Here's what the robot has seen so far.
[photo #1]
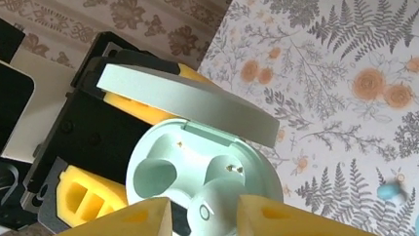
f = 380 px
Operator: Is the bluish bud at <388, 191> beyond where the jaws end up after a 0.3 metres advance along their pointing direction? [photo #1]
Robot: nope
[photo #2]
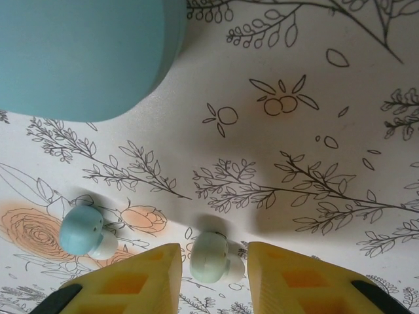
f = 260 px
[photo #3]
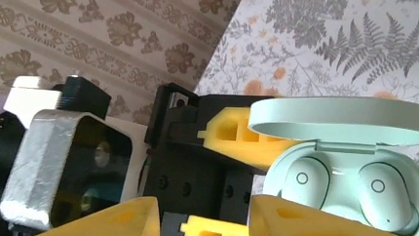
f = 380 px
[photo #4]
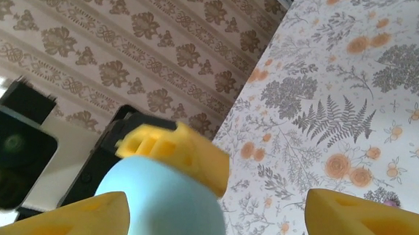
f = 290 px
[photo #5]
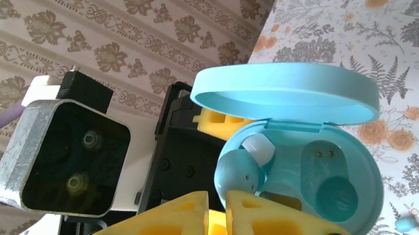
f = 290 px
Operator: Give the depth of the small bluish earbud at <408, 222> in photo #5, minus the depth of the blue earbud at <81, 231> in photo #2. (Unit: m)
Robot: 0.24
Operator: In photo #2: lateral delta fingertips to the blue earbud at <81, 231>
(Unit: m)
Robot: 0.05 left
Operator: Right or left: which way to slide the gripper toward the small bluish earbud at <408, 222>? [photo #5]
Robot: right
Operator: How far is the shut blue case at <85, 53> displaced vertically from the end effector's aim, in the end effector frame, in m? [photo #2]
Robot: 0.07 up
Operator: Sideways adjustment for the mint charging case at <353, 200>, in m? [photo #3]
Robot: 0.05 right
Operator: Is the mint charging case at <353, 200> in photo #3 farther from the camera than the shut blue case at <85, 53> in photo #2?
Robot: yep
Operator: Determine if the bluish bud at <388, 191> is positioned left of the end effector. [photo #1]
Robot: nope
